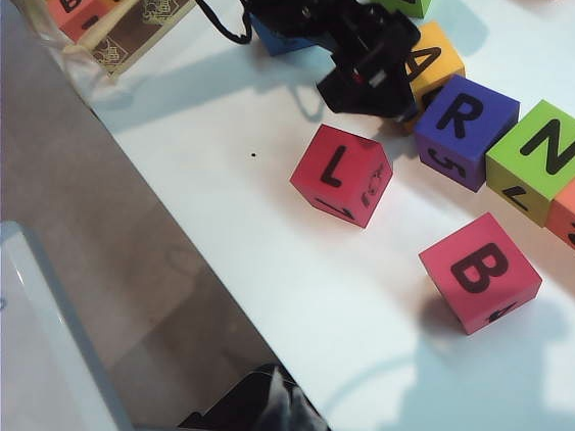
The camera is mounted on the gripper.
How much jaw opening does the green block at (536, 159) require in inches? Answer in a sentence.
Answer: It measures about 2.6 inches.
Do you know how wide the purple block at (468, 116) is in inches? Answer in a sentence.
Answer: I'd say 2.0 inches.
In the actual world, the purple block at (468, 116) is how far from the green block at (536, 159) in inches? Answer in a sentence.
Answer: It's about 2.1 inches.
